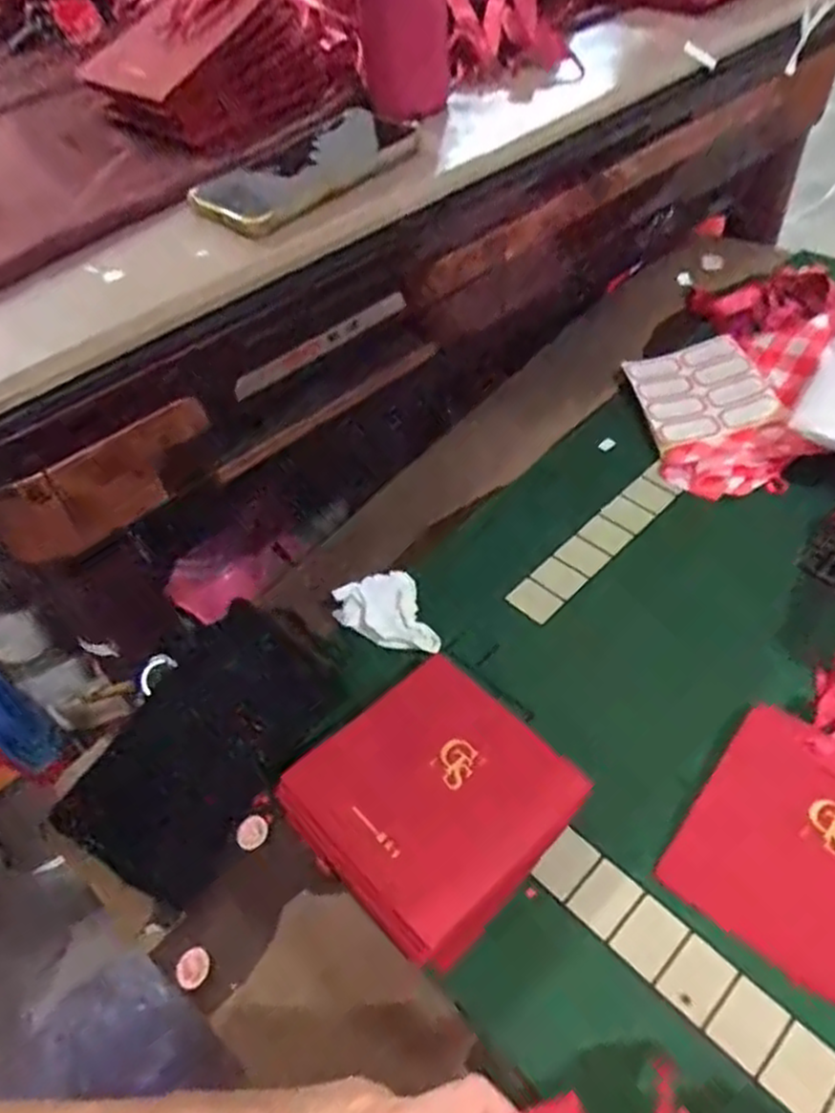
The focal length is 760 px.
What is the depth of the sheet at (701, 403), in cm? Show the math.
Opposite edges: (643, 417), (767, 382)
Actual size ≈ 12.2 cm
Size in pixels = √((767 − 643)² + (417 − 382)²) = 129 px
Depth = focal length × actual size ÷ size in pixels = 760 × 12.2 ÷ 129 = 71.9 cm
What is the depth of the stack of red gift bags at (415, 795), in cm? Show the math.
Opposite edges: (326, 738), (501, 910)
Actual size ≈ 15.5 cm
Size in pixels = √((501 − 326)² + (910 − 738)²) = 245 px
Depth = focal length × actual size ÷ size in pixels = 760 × 15.5 ÷ 245 = 48.1 cm
